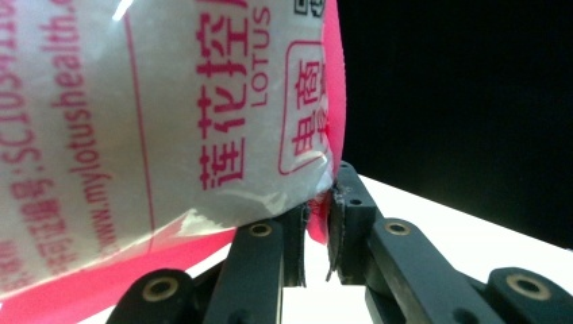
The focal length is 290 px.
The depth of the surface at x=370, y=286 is 76mm.
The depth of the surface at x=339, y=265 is 82mm.
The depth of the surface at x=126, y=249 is 65mm.
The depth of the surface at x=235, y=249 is 65mm.
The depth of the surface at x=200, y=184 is 65mm.
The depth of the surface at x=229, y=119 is 61mm.
